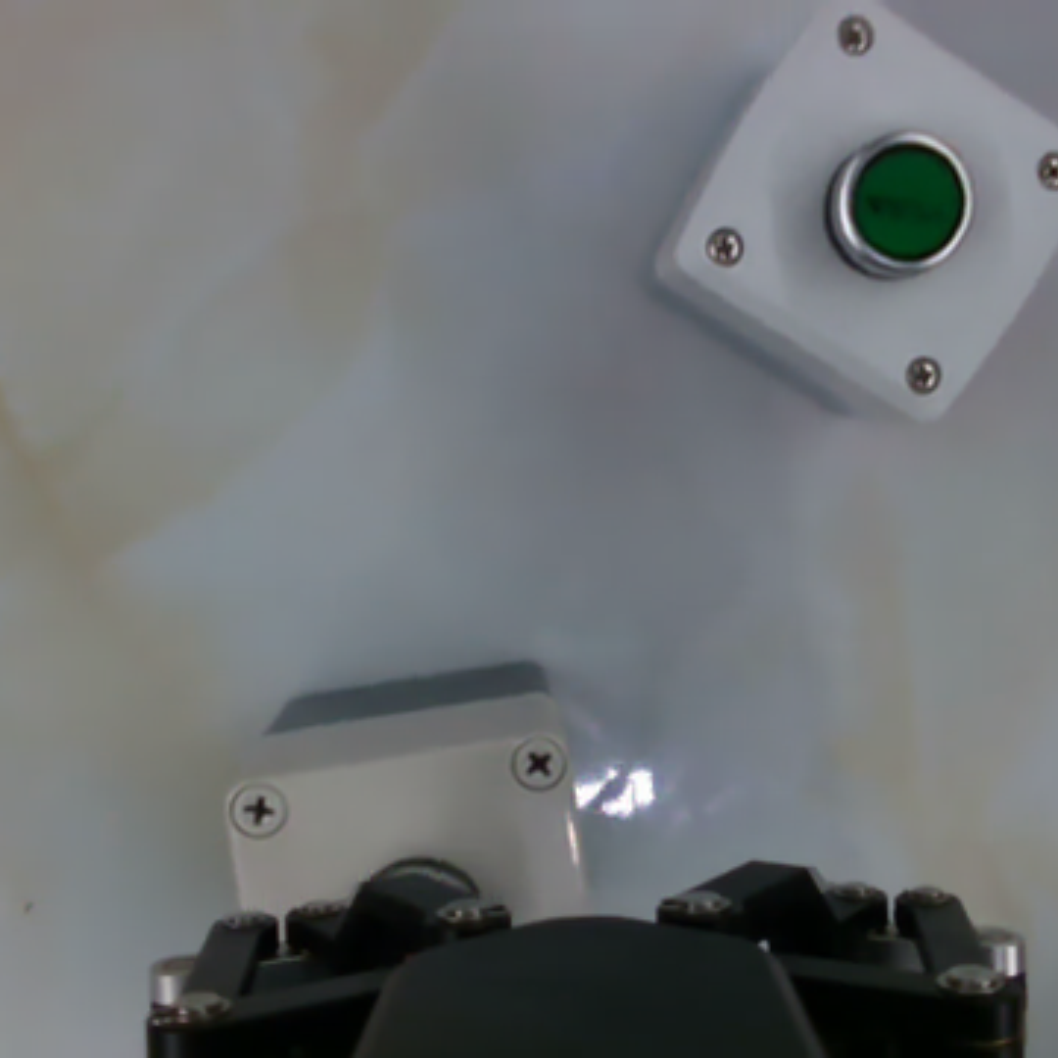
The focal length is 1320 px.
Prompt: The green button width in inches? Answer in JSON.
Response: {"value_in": 0.9}

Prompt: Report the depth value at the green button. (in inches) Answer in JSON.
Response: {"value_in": 11.0}

